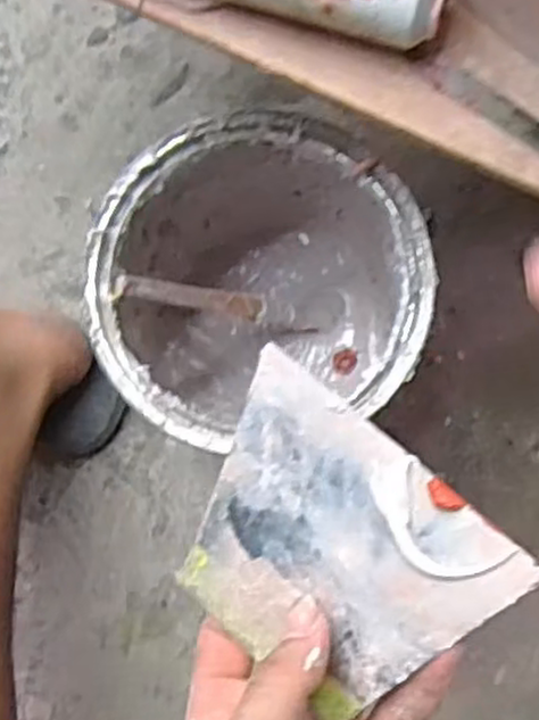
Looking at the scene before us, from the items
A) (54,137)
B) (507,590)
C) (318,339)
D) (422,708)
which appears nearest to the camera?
(507,590)

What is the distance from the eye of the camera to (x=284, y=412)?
0.295 metres

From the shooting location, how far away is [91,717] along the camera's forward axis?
22.91 inches

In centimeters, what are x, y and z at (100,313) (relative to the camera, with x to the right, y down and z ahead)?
(-8.0, -2.2, 39.6)

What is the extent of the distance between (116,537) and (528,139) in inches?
15.95

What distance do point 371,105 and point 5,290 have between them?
0.365 metres

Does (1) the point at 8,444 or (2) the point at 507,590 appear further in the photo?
(1) the point at 8,444

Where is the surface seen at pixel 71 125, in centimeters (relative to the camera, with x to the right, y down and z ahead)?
(-14.8, -17.5, 62.1)

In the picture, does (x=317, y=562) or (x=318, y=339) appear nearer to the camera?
(x=317, y=562)

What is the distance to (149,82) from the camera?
61.7 centimetres

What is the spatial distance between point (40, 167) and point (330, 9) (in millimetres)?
362

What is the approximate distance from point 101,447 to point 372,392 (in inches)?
10.63

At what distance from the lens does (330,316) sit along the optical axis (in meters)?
0.560

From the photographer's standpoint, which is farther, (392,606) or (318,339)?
(318,339)

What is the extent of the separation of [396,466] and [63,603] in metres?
0.394

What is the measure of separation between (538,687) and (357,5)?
1.516 ft

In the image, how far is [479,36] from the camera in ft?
1.090

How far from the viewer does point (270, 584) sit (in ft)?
0.994

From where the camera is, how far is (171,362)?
0.553 meters

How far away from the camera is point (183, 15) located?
346mm

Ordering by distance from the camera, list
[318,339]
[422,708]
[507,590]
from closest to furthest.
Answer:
[507,590]
[422,708]
[318,339]

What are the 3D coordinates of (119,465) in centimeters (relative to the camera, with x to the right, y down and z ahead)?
(-10.6, 7.5, 59.4)

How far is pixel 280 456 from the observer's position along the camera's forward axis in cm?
29.7
